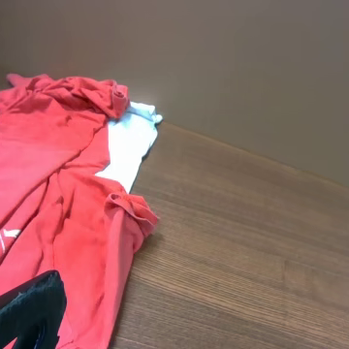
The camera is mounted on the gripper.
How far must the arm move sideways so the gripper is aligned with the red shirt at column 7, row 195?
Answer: 19.3 cm to the left
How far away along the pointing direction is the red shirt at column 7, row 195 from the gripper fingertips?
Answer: about 17.7 cm
